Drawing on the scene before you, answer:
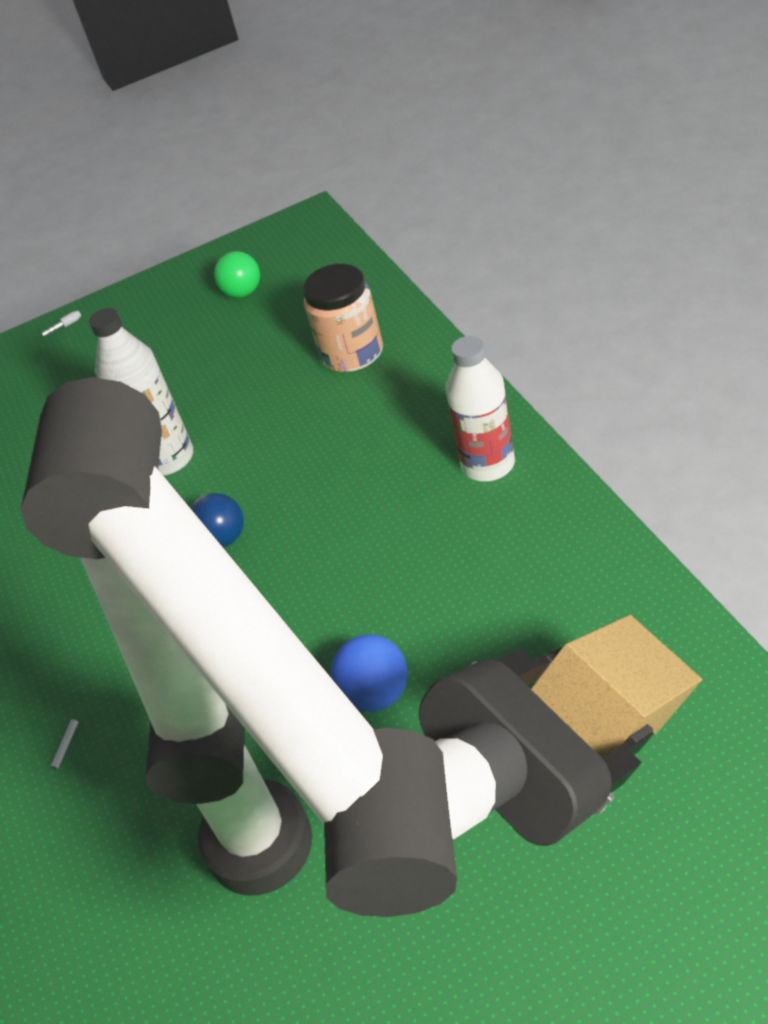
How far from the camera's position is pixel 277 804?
3.091 ft

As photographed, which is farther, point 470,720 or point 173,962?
point 173,962

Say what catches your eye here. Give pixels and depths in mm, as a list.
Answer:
- bottle [479, 412]: 1117 mm
- ball [237, 274]: 1438 mm

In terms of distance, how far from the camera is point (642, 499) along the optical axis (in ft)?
6.53

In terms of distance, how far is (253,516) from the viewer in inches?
47.85

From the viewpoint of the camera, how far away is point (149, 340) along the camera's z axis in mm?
1456

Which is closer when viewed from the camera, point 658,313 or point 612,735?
point 612,735

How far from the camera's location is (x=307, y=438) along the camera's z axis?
128.0 cm

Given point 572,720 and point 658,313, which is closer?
point 572,720

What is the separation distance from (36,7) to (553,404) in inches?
108.53

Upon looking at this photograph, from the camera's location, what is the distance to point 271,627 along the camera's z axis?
1.999 feet

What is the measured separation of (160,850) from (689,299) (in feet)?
5.61

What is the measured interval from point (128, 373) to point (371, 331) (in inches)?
11.24

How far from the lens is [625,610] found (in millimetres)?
1049

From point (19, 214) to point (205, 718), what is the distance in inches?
100.99

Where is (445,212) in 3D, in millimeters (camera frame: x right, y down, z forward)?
(141, -687, 2676)

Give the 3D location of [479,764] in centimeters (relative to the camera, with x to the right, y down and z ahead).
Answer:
(5.3, 14.1, 65.1)

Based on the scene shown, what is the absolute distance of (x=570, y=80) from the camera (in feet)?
9.74
